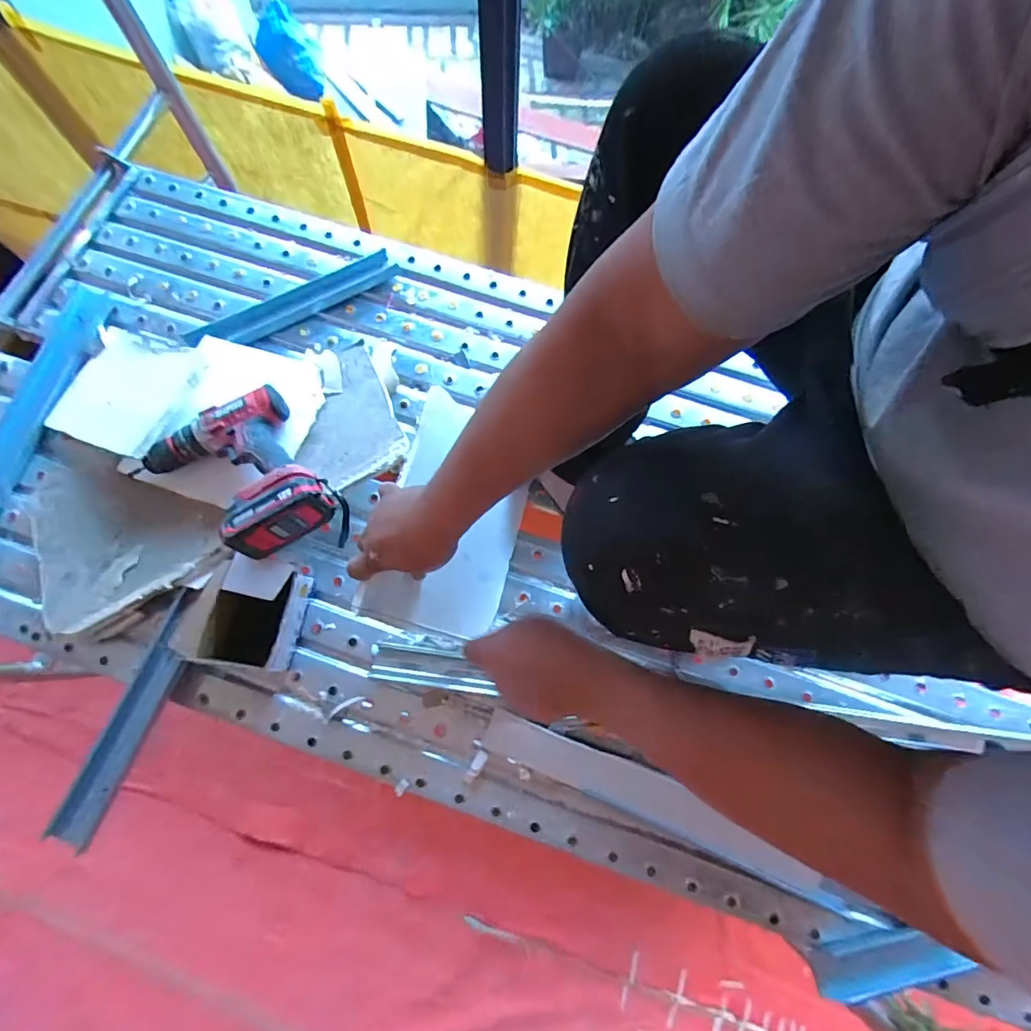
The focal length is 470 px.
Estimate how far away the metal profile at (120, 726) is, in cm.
60.2
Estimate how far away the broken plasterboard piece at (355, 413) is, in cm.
69.1
